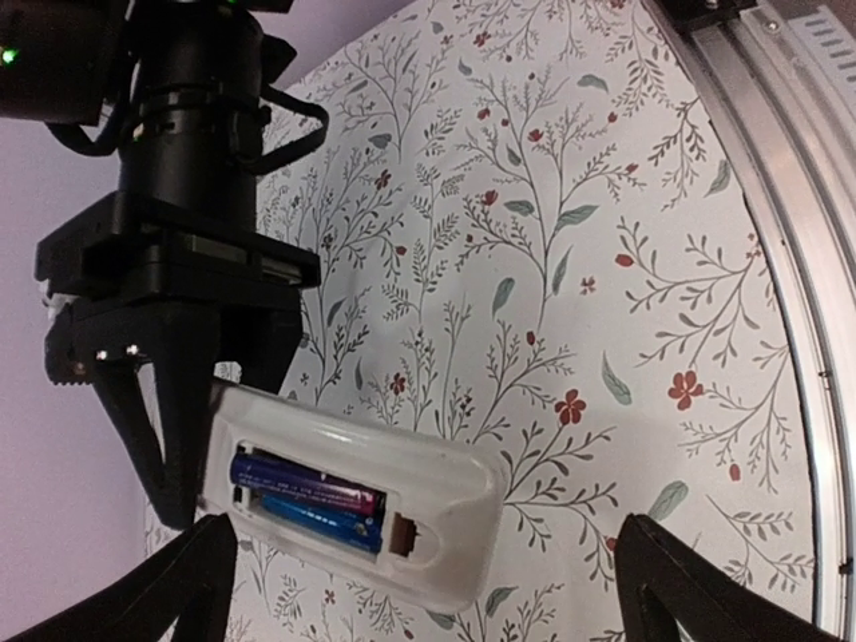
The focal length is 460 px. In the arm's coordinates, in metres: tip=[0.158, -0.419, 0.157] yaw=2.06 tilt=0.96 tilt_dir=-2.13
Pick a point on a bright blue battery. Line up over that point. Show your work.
Bright blue battery: at (357, 531)
Going straight down, the gripper lands at: (455, 544)
Error right in the image: about -0.027 m
Error up in the image: about 0.002 m
Image right, in the arm's axes = (cos(yaw), sin(yaw)) = (cos(2.06), sin(2.06)) = (-0.470, 0.883)
Image up, in the arm's axes = (-sin(yaw), cos(yaw)) = (-0.883, -0.470)
Move = error right * image right + error up * image up = -0.027 * (-0.470, 0.883) + 0.002 * (-0.883, -0.470) = (0.011, -0.025) m
Goal = tip + move = (0.158, -0.419) + (0.011, -0.025) = (0.169, -0.444) m
Length of the move = sqrt(0.011^2 + (-0.025)^2) = 0.027 m
Lined up already (within 0.02 m)? 0.027 >= 0.02, so no
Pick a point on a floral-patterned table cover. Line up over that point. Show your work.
Floral-patterned table cover: at (545, 294)
Going straight down, the gripper lands at: (455, 544)
Error right in the image: about -0.023 m (measured parallel to the ground, though from here the point appears right of the landing spot)
Error up in the image: about 0.121 m
Image right, in the arm's axes = (cos(yaw), sin(yaw)) = (cos(2.06), sin(2.06)) = (-0.470, 0.883)
Image up, in the arm's axes = (-sin(yaw), cos(yaw)) = (-0.883, -0.470)
Move = error right * image right + error up * image up = -0.023 * (-0.470, 0.883) + 0.121 * (-0.883, -0.470) = (-0.096, -0.077) m
Goal = tip + move = (0.158, -0.419) + (-0.096, -0.077) = (0.062, -0.496) m
Length of the move = sqrt((-0.096)^2 + (-0.077)^2) = 0.123 m
Lined up already (within 0.02 m)? 0.123 >= 0.02, so no
